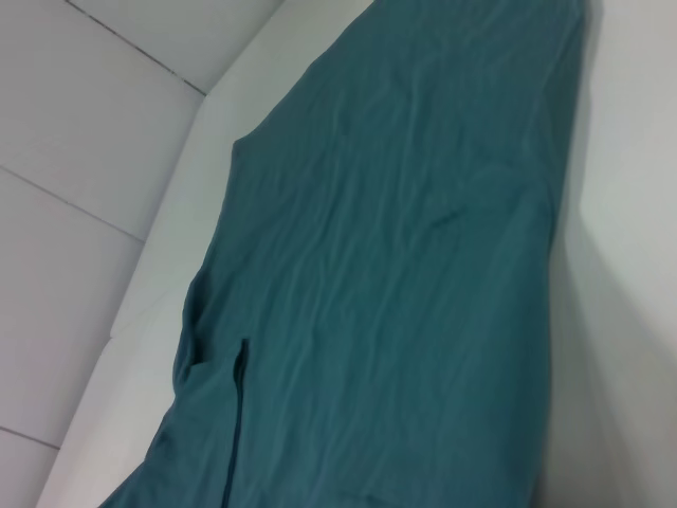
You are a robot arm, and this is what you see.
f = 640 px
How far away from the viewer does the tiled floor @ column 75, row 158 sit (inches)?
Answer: 45.6 in.
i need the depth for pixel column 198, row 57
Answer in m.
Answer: 1.300 m.
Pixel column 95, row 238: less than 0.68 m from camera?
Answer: No.
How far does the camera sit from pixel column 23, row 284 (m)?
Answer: 1.030 m.
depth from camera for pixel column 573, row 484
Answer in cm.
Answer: 25.0 cm.
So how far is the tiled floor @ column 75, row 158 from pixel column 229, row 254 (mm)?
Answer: 586 mm.
